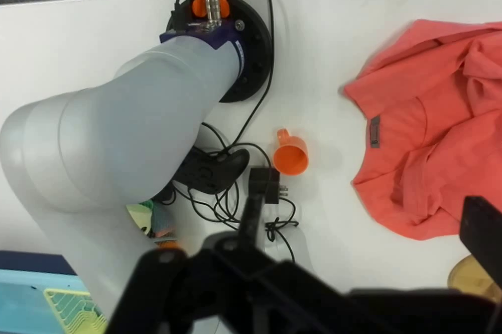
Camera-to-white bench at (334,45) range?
Its depth is about 20.7 inches.
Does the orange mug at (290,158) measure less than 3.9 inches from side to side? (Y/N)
Y
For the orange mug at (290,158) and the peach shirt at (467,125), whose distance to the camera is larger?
The orange mug is further.
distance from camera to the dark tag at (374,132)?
About 22.7 inches from the camera.
